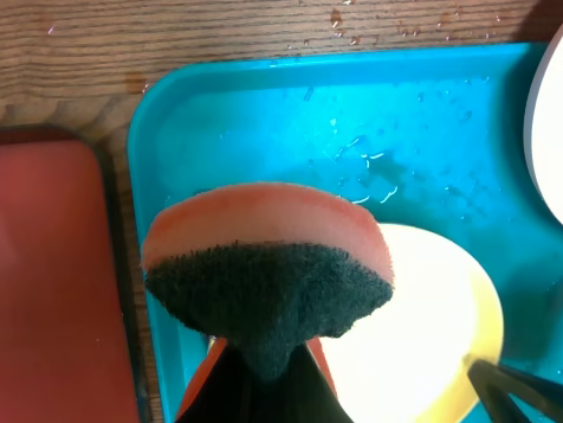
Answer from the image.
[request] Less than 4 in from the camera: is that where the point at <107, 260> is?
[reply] No.
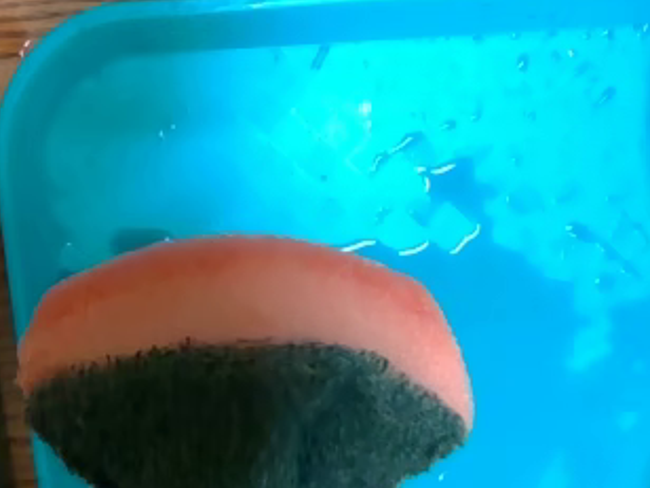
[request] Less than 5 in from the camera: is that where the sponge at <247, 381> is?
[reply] Yes.
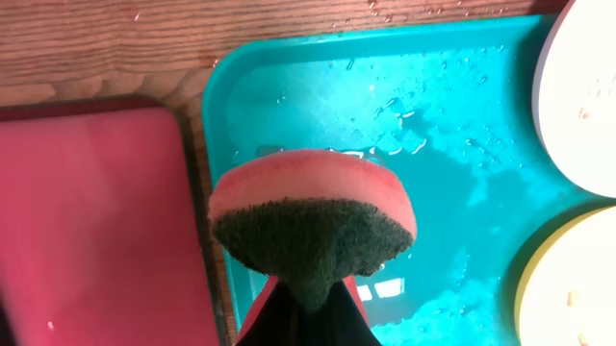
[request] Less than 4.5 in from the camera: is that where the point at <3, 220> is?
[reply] No.
